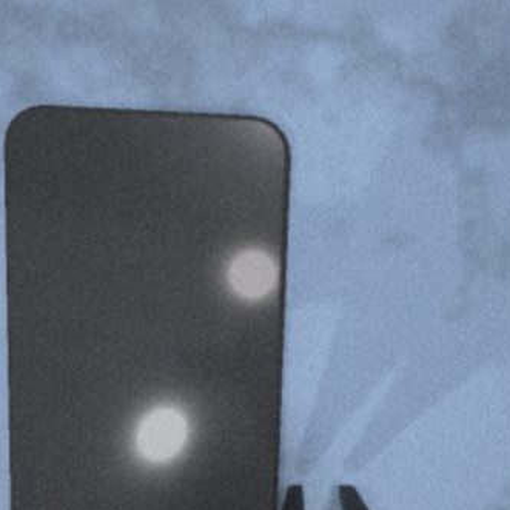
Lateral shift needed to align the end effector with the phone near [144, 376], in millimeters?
50 mm to the left to line up with the phone near [144, 376].
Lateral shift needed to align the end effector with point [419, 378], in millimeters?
31 mm to the right to line up with point [419, 378].
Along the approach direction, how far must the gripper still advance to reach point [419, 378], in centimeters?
Point [419, 378]: 0.7 cm.
